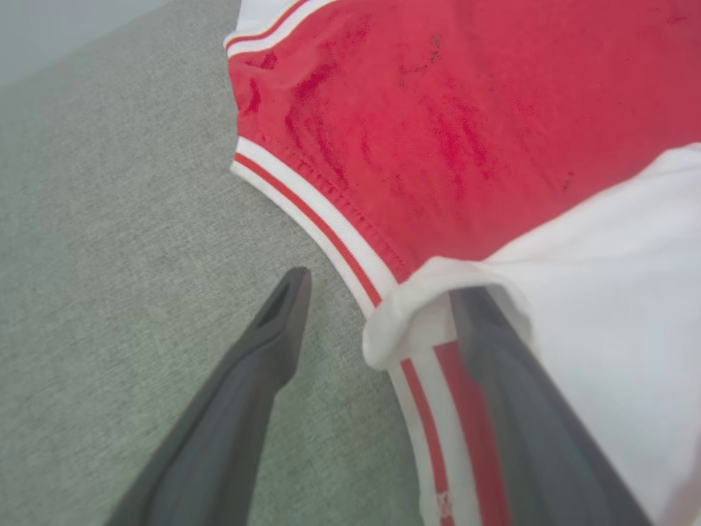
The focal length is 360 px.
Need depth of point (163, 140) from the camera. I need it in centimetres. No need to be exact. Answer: Roughly 18 centimeters.
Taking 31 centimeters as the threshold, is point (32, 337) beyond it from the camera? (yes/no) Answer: No.
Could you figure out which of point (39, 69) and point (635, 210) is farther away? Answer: Point (39, 69).
